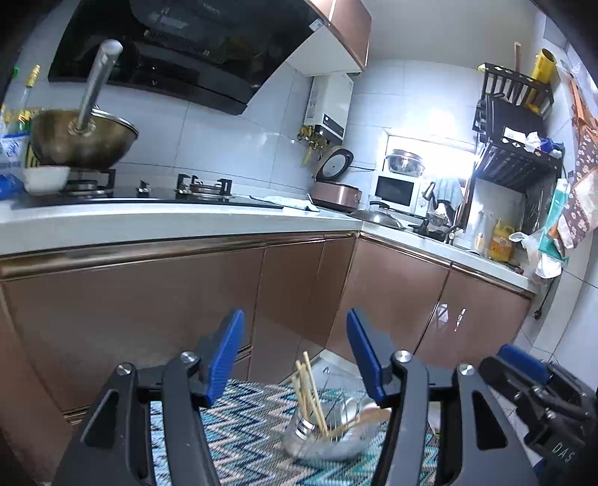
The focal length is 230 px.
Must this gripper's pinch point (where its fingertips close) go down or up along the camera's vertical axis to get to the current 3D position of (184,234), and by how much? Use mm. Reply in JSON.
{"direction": "up", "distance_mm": 64}

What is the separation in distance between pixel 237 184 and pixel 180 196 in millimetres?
658

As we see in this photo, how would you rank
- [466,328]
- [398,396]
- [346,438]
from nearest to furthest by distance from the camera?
[398,396] → [346,438] → [466,328]

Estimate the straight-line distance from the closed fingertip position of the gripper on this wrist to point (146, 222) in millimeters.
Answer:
291

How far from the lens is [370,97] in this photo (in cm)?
140.6

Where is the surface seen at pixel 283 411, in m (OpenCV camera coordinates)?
(-0.025, 0.316, 0.376)

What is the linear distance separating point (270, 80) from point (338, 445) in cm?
145.1

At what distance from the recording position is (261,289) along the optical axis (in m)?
0.586

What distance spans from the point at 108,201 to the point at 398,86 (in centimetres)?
186.7

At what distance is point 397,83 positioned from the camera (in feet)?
4.152

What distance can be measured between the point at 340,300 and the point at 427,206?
0.787m

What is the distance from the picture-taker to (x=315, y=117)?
1241 millimetres

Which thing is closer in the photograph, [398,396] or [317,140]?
[398,396]

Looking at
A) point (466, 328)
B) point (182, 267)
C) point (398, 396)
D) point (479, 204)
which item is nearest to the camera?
point (398, 396)

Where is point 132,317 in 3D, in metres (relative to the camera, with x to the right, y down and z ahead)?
(-0.284, 0.114, 0.314)

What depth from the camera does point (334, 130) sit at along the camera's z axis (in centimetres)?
136.4

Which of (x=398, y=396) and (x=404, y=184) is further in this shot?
(x=404, y=184)

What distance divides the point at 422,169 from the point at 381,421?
5.040 ft

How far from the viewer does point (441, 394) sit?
6.3 cm

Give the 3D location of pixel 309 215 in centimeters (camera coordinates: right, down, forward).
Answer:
(4.1, -11.0, 68.2)

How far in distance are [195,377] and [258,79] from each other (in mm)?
1050

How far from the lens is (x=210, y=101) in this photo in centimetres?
76.0

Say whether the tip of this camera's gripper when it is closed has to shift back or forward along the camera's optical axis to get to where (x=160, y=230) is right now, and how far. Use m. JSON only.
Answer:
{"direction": "forward", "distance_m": 0.187}

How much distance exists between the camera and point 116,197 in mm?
325

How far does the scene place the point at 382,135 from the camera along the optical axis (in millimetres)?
1419

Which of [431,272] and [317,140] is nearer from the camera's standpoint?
[431,272]

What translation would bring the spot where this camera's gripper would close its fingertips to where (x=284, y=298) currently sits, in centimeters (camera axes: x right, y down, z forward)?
(-3.5, 10.9, 56.6)
